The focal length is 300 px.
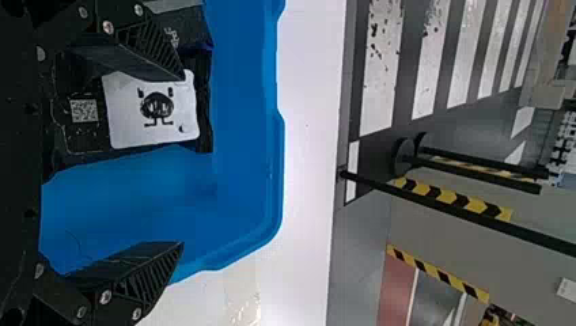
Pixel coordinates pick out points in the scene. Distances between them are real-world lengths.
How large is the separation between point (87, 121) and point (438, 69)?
2.791m

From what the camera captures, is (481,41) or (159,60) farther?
(481,41)

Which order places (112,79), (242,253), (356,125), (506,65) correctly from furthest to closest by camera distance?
(506,65)
(356,125)
(242,253)
(112,79)

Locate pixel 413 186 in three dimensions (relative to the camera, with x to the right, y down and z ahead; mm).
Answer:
(998, 199, 2337)

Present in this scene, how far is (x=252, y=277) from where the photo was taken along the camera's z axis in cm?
38.6

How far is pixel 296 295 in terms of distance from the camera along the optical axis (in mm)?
469

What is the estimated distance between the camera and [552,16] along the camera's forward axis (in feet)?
16.503

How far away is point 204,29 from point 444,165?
7.309 feet

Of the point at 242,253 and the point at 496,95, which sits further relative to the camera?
the point at 496,95

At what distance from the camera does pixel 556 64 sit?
5.658m

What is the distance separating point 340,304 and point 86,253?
7.831ft

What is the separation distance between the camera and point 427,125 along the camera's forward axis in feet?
8.555

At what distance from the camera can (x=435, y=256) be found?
90.23 inches

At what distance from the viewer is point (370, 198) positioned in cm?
218.1

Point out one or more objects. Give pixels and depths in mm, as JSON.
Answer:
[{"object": "white-labelled black packet", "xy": [87, 128], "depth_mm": 177}]

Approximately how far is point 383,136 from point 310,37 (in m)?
1.886

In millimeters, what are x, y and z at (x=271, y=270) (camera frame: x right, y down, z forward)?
(-24, 153, 410)

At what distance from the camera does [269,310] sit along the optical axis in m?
0.429
